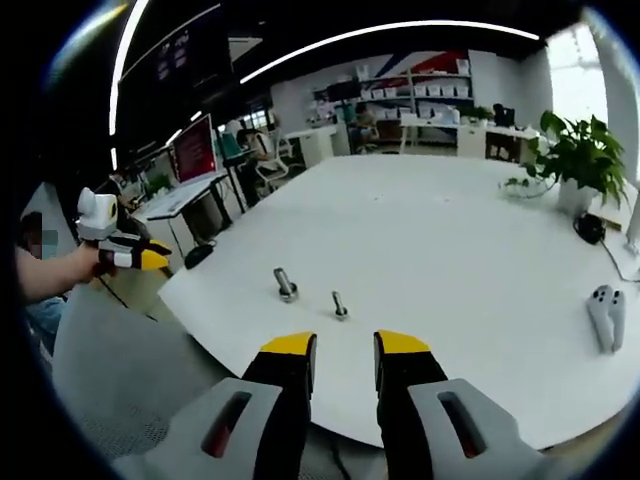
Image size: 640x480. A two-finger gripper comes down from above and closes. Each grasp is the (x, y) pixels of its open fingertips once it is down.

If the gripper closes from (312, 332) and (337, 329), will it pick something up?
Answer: No

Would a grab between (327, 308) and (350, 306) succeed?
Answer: Yes

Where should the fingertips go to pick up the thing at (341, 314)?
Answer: [[327, 302], [351, 311]]

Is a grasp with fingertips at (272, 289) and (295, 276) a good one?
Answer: Yes

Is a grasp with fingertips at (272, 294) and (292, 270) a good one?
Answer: Yes

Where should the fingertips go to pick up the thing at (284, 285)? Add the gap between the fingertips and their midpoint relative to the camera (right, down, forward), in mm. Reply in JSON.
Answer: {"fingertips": [[271, 286], [297, 278]], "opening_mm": 51, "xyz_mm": [-91, 75, 363]}

